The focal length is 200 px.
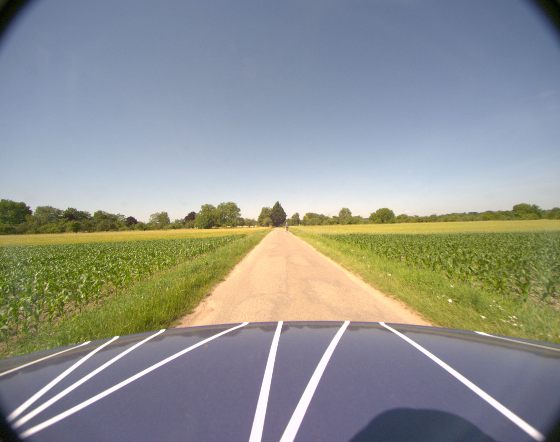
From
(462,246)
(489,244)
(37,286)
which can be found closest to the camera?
(37,286)

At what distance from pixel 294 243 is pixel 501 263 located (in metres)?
10.9

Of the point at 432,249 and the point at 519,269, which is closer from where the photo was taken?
the point at 519,269

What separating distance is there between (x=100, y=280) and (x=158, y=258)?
3.69 m

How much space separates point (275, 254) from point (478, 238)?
2159 cm

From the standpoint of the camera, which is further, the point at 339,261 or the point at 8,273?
the point at 8,273

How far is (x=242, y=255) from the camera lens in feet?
31.8

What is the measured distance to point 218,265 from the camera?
6.64 meters

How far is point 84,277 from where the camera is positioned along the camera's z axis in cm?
646

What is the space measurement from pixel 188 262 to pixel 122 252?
852 centimetres

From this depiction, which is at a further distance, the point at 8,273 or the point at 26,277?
the point at 8,273

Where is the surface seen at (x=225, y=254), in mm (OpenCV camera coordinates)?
(-2448, 1405, 8731)

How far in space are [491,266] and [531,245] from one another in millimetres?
9138

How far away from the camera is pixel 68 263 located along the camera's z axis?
1021cm

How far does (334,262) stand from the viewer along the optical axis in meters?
7.73

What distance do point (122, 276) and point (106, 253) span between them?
11382 millimetres

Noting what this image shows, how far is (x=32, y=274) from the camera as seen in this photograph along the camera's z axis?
797 cm

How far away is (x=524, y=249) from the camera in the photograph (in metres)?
11.1

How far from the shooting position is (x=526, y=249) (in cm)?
1134

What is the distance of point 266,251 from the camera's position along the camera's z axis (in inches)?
460

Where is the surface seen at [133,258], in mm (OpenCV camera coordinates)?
(-7222, 1749, 9635)

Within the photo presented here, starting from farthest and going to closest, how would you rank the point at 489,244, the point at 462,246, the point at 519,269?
1. the point at 489,244
2. the point at 462,246
3. the point at 519,269

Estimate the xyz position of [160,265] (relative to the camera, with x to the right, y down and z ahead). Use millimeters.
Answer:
(-4985, 1754, 8104)
